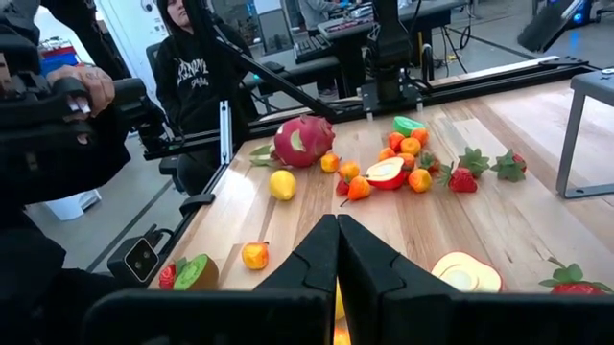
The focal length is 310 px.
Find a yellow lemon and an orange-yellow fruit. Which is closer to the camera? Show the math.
Yellow lemon: pixel (282, 181), depth ≈ 47.3 cm
Orange-yellow fruit: pixel (420, 181), depth ≈ 41.0 cm
Depths: 41.0 < 47.3
Closer to the camera: orange-yellow fruit
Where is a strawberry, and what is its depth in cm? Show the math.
Pixel: (459, 180)
Opposite edges: (441, 171), (477, 187)
Apparent size = √((477 - 441)² + (187 - 171)²) = 39 px
Physical size ≈ 5.0 cm
Distance from the camera = focal length × physical size / apparent size = 310 × 5.0 / 39 = 39.7 cm
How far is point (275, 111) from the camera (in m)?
0.88
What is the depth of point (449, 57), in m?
4.11
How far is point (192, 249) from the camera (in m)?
0.44
